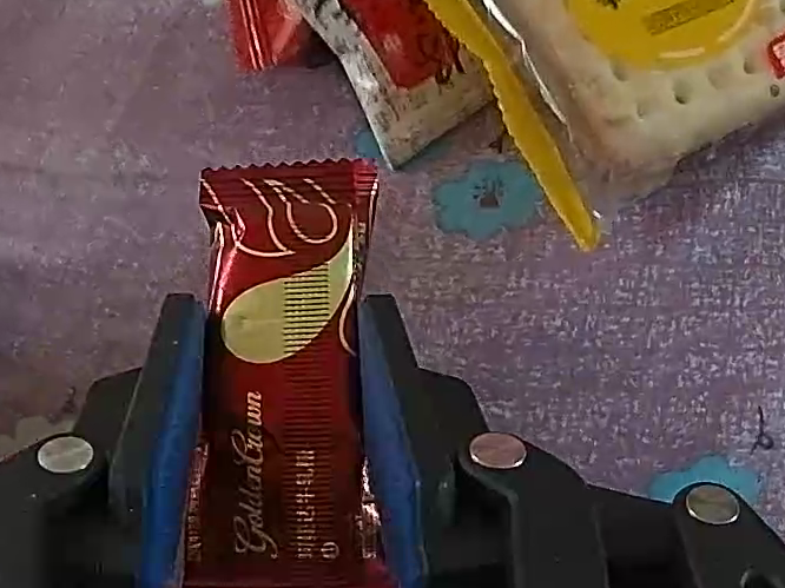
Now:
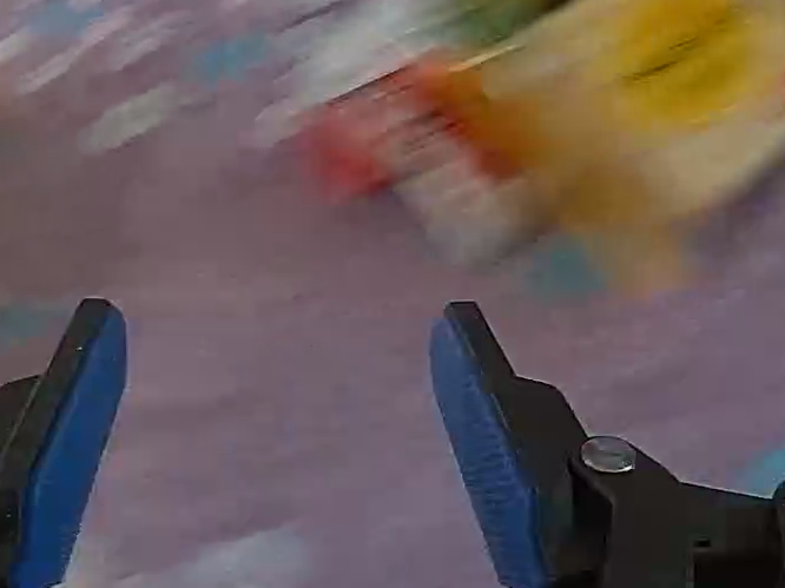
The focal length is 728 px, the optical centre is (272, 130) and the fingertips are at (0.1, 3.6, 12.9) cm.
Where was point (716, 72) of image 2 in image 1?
[696, 16]
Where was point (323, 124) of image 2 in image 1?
out of view
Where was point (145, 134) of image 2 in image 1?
out of view
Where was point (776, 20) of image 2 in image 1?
out of view
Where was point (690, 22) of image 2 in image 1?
out of view
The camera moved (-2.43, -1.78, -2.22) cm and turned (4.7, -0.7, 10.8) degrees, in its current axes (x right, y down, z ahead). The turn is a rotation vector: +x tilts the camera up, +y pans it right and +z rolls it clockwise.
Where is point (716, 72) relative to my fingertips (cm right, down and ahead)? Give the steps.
Match in image 1: (696, 16)
Lens distortion: too large to triangulate
Estimated depth: about 15.5 cm
Right of the camera: about 10.9 cm
Down from the camera: about -1.4 cm
From the fingertips = (right, down, depth) - fingertips = (10.9, -1.4, 15.5) - (0.1, 3.6, 12.9) = (10.8, -5.0, 2.6) cm
Between the fingers? no
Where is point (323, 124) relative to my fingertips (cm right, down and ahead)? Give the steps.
Match in image 1: out of view, so can't triangulate
Estimated depth: about 21.4 cm
Right of the camera = (x - centre x) * depth / focal length = (323 - 272) * 21.4 / 728 = 1.5 cm
Down from the camera = (y - centre y) * depth / focal length = (124 - 130) * 21.4 / 728 = -0.2 cm
From the fingertips = (right, down, depth) - fingertips = (1.5, -0.2, 21.4) - (0.1, 3.6, 12.9) = (1.4, -3.8, 8.5) cm
Between the fingers? no
